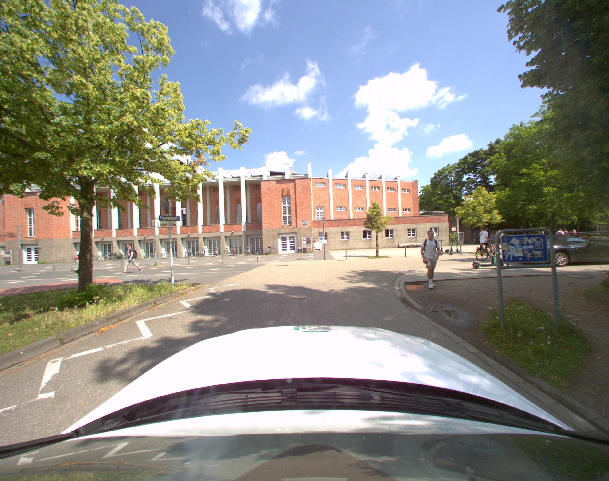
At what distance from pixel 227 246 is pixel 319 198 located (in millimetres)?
14287

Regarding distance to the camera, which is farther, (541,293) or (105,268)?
(105,268)

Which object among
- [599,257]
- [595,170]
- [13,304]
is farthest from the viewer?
[13,304]

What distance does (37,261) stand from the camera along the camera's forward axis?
2885 centimetres

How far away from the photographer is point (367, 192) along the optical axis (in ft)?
116

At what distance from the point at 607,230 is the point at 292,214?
24.6 metres

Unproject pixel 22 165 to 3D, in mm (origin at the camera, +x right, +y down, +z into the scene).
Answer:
(-6574, -1678, 5233)

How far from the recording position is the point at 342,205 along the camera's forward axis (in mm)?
33657

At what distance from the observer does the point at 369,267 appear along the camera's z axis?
38.1ft

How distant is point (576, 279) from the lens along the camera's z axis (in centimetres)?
691

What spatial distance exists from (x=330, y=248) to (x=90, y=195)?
2630cm

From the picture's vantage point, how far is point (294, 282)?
26.4 ft

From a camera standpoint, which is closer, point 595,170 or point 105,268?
point 595,170

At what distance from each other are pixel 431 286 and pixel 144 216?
3801cm

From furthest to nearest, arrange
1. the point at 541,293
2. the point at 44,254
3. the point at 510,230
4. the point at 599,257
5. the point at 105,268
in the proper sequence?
the point at 510,230 → the point at 44,254 → the point at 105,268 → the point at 541,293 → the point at 599,257

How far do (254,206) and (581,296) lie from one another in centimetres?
3123

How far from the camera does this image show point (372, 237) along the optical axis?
3031 centimetres

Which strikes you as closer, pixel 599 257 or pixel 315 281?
pixel 599 257

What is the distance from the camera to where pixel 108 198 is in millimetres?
7041

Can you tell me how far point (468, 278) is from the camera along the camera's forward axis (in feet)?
25.6

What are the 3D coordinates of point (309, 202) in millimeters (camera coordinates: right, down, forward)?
(76, -4428, 27633)

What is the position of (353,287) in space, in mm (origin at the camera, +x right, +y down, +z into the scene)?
(1398, 1484, 7042)

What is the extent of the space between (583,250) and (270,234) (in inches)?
988
